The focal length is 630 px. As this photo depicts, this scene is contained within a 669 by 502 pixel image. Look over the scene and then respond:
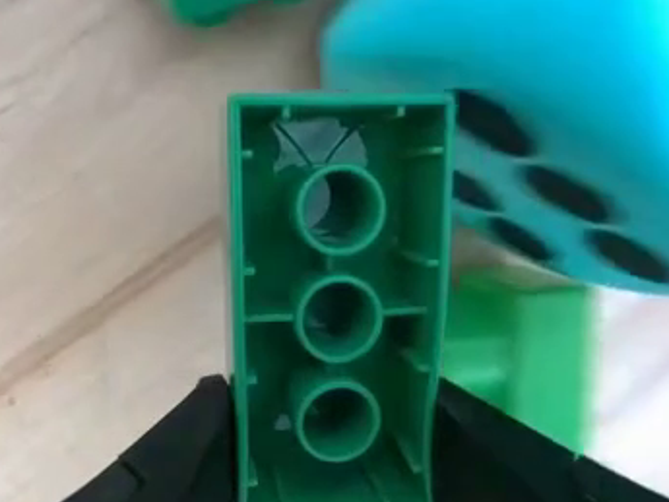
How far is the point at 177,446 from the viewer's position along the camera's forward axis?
0.075 metres

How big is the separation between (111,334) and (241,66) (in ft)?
0.226

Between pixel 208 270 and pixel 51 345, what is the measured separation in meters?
0.040

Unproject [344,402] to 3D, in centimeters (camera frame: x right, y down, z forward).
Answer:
(0.1, 2.4, 10.1)

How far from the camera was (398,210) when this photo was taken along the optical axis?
0.098 metres

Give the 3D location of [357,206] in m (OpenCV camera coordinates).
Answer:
(0.003, -0.006, 0.093)

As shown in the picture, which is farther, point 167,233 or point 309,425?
point 167,233

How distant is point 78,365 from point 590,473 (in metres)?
0.112

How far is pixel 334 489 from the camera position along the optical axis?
0.314 ft

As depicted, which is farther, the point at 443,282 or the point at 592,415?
the point at 592,415

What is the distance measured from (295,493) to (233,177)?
0.160 ft

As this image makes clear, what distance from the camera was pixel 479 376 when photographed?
14.8cm

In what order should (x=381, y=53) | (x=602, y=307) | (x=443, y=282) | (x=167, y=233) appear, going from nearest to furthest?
1. (x=443, y=282)
2. (x=381, y=53)
3. (x=167, y=233)
4. (x=602, y=307)

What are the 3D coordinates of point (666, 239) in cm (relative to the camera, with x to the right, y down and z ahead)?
(5.2, -0.2, 10.5)

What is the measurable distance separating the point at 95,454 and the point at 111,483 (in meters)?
0.091

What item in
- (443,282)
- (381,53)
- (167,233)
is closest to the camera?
(443,282)

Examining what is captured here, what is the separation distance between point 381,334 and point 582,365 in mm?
76

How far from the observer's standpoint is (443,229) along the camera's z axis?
0.089 meters

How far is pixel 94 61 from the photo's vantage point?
0.132m

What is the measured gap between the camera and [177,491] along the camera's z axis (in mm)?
64

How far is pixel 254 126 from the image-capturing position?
0.294 feet

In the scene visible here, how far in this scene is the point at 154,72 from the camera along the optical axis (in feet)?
0.450

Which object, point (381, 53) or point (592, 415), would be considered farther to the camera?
point (592, 415)
